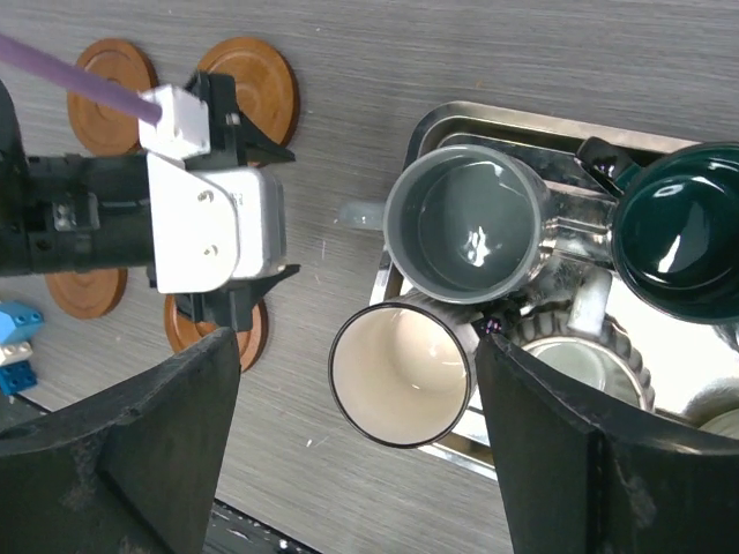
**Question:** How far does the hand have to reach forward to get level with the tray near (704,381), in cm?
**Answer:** Around 7.4 cm.

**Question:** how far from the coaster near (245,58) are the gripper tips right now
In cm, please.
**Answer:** Around 34.9 cm.

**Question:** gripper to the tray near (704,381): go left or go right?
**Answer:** Right.

